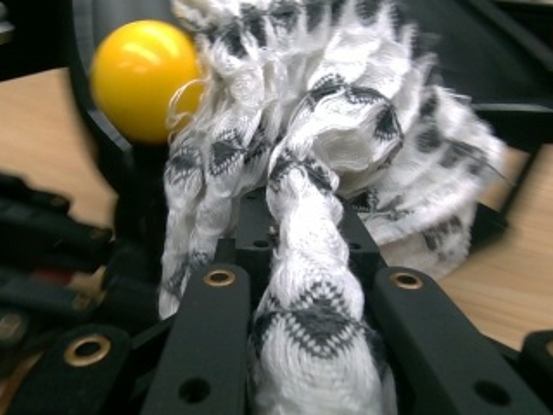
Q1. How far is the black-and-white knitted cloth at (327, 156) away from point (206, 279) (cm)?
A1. Around 5.2 cm.

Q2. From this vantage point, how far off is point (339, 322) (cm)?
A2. Around 6.4 cm.

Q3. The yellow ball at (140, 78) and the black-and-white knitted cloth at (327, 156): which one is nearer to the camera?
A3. The black-and-white knitted cloth.

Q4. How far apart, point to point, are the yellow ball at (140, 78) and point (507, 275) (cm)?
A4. Around 25.1 cm.

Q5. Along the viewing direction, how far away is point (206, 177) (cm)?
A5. Around 12.0 cm.

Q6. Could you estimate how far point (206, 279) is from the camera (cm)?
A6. Around 7.4 cm.

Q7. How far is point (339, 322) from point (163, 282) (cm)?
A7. Around 8.3 cm.

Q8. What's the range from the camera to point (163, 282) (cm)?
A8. Around 13.0 cm.

